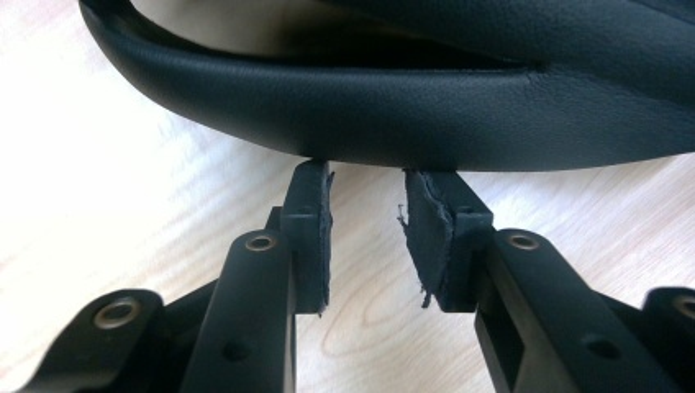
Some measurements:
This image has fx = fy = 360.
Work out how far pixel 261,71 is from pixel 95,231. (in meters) about 0.120 meters
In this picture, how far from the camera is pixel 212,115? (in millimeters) about 95 millimeters
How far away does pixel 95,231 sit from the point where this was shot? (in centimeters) about 15.3 centimeters
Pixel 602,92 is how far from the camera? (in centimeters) about 7.8 centimeters
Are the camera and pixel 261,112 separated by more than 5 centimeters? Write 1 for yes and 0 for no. 1
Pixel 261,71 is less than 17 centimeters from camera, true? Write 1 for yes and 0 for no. 1
